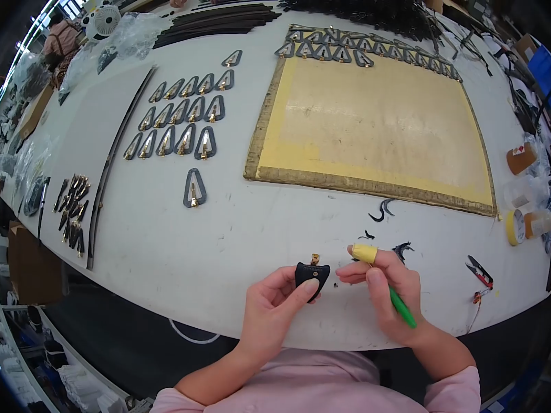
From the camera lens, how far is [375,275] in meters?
0.189

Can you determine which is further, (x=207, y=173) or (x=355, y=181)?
(x=207, y=173)

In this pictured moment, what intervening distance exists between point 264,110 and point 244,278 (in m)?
0.276

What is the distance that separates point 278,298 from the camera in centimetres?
24.9

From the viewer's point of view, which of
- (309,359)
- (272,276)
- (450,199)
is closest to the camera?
(272,276)

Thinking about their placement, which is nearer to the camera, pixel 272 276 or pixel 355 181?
pixel 272 276

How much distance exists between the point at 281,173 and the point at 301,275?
0.153 metres

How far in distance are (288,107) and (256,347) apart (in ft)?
1.188

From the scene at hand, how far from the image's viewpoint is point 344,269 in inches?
9.23

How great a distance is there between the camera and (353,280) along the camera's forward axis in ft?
0.769

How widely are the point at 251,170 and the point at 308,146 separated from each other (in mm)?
97

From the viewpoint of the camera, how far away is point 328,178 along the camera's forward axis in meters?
0.304

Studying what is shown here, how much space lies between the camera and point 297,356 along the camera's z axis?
0.312 metres

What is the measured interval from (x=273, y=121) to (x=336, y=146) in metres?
0.112

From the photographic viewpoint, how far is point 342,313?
0.264 meters

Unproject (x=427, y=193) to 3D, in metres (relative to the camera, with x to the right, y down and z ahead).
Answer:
(0.250, -0.021, 0.283)

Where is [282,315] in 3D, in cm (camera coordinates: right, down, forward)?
(0.7, 11.6, 20.5)

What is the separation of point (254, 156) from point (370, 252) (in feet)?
0.717

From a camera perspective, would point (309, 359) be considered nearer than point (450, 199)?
No

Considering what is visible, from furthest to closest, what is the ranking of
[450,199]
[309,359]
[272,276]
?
[309,359], [450,199], [272,276]

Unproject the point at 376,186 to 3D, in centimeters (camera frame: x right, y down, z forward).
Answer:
(15.3, -3.0, 29.6)

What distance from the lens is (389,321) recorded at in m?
0.178

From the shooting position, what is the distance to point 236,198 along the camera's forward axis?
0.322m
